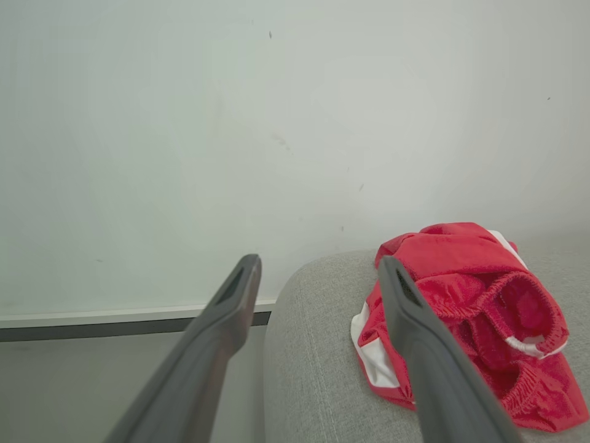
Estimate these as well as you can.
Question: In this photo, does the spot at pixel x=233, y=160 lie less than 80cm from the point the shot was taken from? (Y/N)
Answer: Y

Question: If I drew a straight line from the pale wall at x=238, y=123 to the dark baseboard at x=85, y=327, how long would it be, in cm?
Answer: 55cm

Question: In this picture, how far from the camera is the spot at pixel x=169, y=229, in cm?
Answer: 60cm

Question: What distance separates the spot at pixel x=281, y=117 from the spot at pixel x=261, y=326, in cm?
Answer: 46cm

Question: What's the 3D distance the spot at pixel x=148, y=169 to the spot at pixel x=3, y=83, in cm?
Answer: 22cm

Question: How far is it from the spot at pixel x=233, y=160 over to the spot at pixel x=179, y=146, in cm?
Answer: 9cm

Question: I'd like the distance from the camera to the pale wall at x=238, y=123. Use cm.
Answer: 54cm

